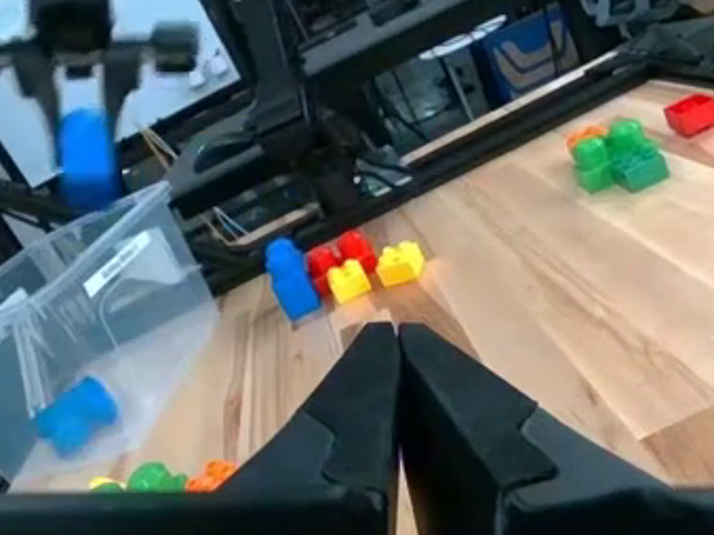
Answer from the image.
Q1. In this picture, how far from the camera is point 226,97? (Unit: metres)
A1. Approx. 3.396 m

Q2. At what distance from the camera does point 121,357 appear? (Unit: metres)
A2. Approx. 0.548 m

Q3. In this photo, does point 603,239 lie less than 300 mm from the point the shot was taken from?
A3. No

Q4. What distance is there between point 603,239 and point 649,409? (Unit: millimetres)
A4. Approx. 188 mm

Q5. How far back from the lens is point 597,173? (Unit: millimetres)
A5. Approx. 566 mm

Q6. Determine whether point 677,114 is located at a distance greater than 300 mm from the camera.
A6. Yes

